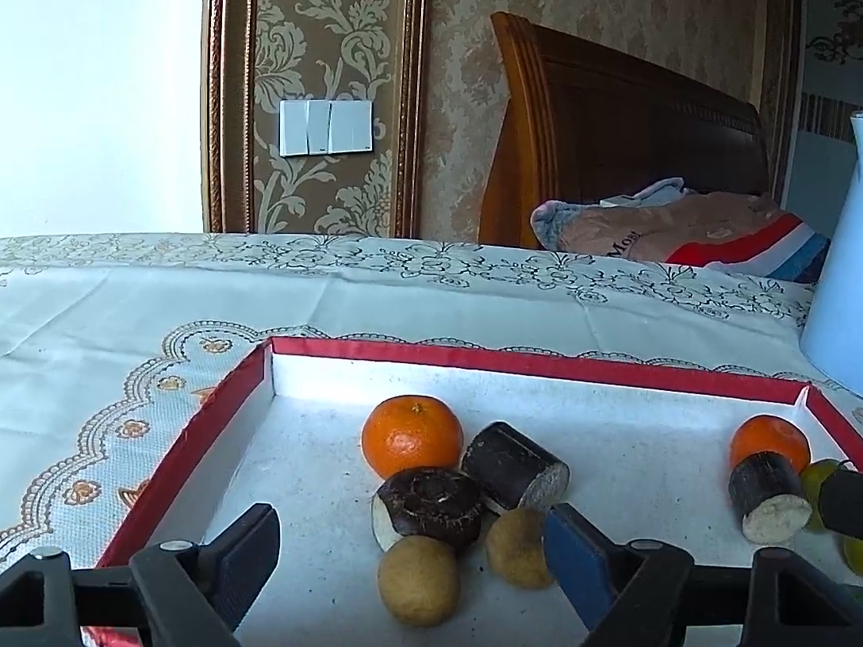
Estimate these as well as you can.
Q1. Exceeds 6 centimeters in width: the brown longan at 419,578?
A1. no

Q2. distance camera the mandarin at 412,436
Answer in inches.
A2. Its depth is about 9.4 inches.

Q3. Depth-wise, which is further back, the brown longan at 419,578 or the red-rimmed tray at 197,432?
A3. The red-rimmed tray is the more distant one.

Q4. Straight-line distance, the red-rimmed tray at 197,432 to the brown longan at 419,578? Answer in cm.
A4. Roughly 11.1 centimeters.

